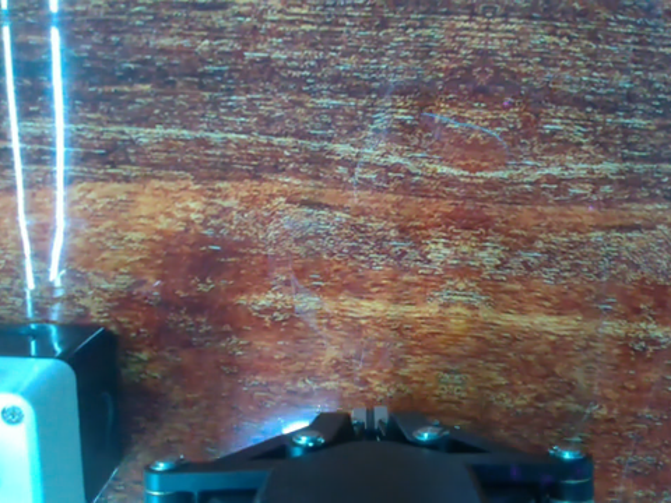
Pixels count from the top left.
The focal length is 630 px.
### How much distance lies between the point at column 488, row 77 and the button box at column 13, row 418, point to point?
20.9 cm

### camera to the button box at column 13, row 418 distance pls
22.1 cm

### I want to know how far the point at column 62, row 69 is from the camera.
25.8 cm

